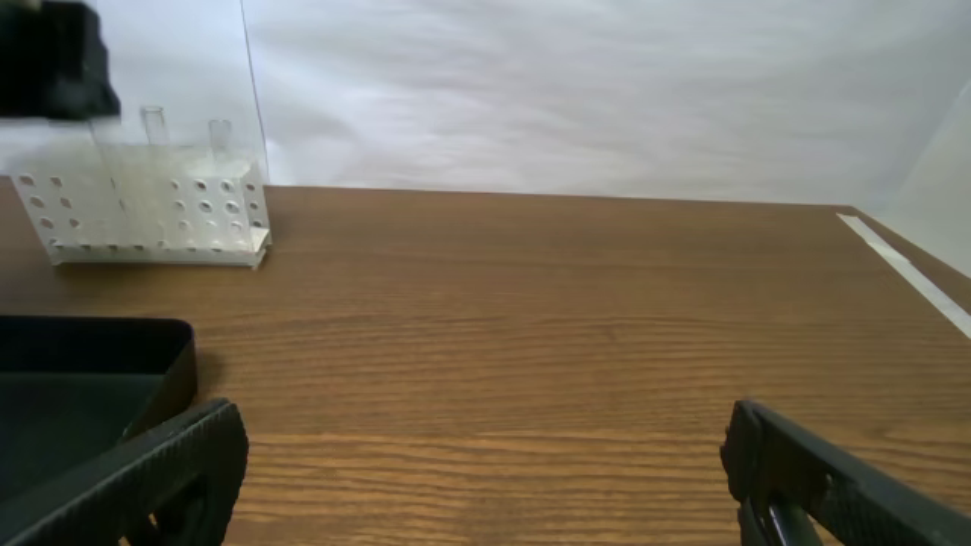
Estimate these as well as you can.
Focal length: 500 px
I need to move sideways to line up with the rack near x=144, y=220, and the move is 31.5 cm to the left.
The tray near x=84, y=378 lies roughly 34.9 cm from the fingertips.
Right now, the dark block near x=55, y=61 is 34.3 cm from the gripper tips.
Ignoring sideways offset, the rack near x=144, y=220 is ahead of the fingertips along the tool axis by 29.6 cm.
